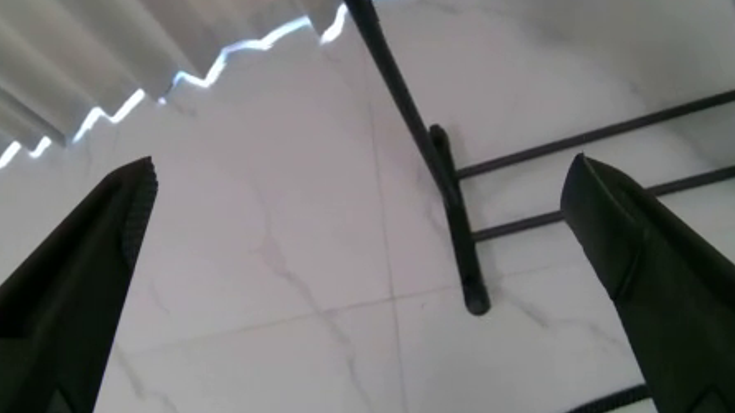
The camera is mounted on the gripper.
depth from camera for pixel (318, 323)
about 105.3 centimetres
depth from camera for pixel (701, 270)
about 16.8 centimetres
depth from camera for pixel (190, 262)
about 124.1 centimetres
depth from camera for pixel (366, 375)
about 97.4 centimetres
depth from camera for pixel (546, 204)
about 102.3 centimetres
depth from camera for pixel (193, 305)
about 117.7 centimetres
